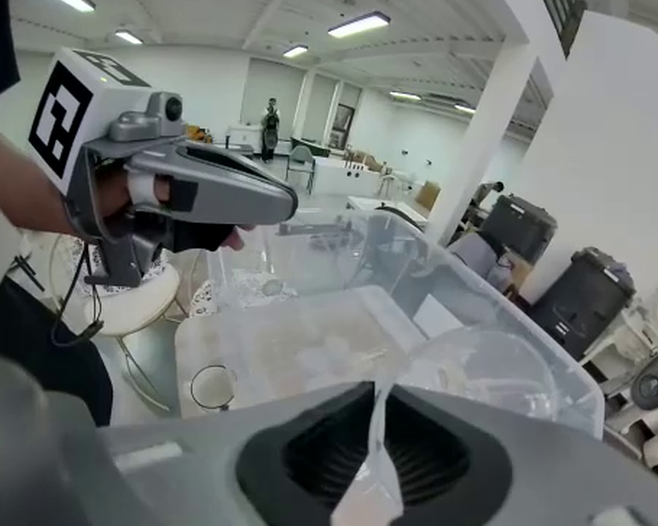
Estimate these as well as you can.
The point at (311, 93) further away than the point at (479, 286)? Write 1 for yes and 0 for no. 1
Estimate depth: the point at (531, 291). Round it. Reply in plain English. The point at (531, 291) appears at a camera distance of 170 centimetres.
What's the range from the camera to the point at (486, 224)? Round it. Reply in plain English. From the lens, the point at (486, 224) is about 161 centimetres away.
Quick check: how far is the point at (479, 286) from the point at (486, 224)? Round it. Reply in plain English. A straight line from the point at (479, 286) to the point at (486, 224) would be 171 centimetres long.
